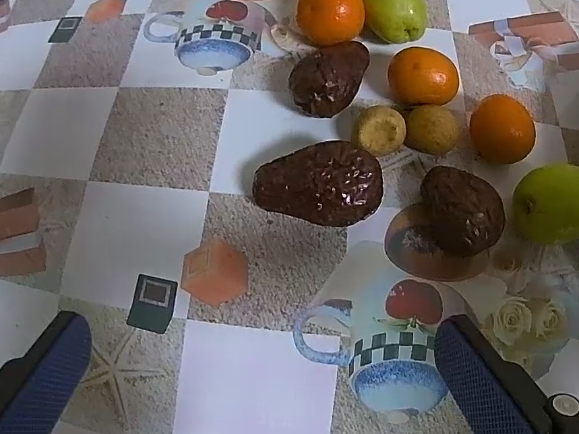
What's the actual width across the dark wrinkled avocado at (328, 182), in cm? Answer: roughly 3.4 cm
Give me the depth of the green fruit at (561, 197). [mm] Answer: roughly 150 mm
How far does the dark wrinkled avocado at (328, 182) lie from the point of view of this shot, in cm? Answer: roughly 16.6 cm
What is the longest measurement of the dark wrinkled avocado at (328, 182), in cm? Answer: roughly 5.5 cm
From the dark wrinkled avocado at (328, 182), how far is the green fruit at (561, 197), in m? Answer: roughly 0.109 m
